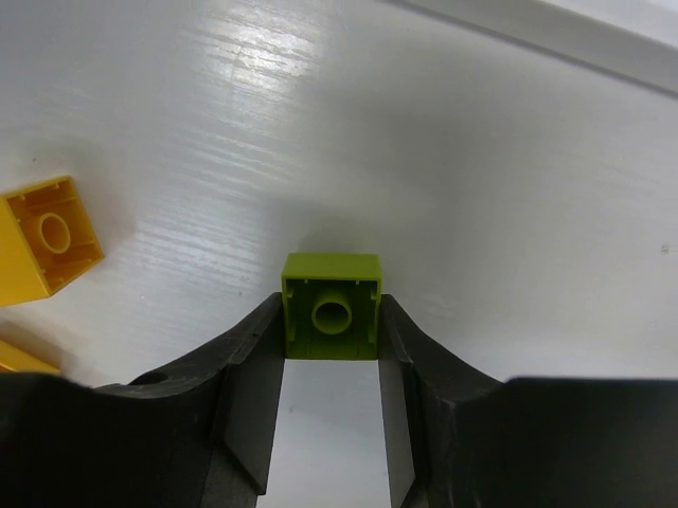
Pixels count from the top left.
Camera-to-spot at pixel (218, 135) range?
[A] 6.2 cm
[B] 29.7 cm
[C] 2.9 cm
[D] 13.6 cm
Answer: D
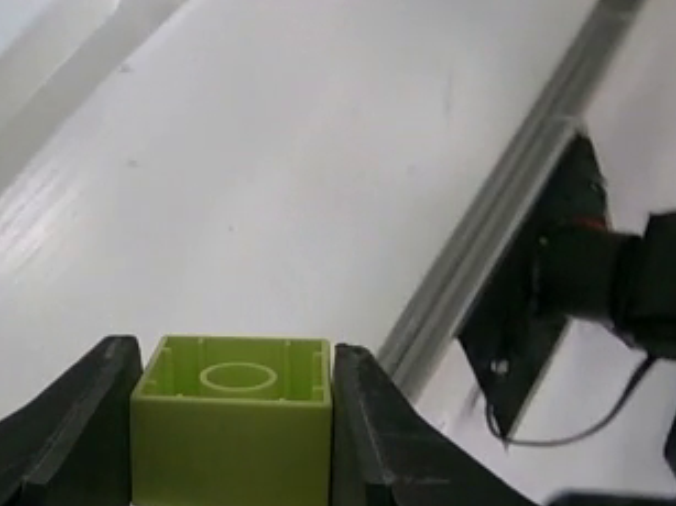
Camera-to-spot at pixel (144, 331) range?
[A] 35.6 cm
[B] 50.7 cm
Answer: A
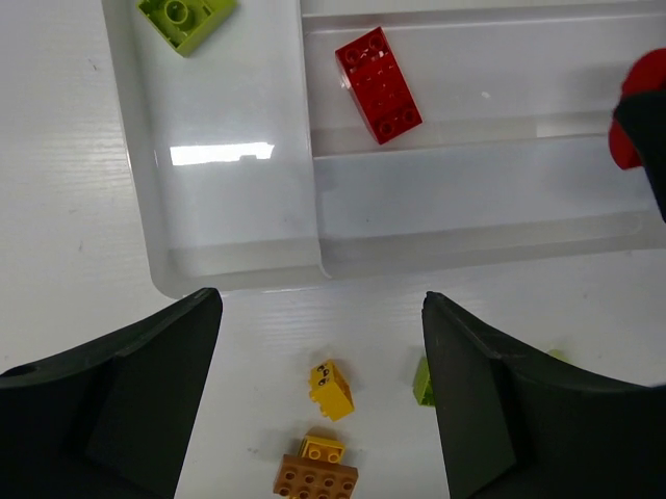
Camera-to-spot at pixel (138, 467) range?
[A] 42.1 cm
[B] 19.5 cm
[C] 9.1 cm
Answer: C
